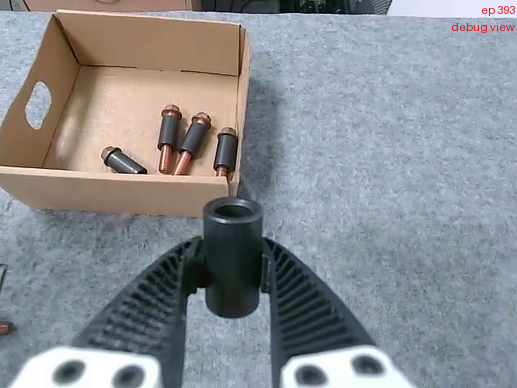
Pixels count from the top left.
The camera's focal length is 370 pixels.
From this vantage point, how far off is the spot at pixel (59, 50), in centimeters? About 37.5 centimeters.
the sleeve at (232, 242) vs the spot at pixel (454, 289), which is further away The spot at pixel (454, 289) lies farther out.
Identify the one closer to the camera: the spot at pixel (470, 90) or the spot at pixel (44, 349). the spot at pixel (44, 349)
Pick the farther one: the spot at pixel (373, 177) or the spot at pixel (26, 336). Probably the spot at pixel (373, 177).
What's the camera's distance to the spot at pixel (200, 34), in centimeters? The depth is 37.2 centimeters.
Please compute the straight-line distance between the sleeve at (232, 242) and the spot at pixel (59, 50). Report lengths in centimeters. approx 35.4 centimeters
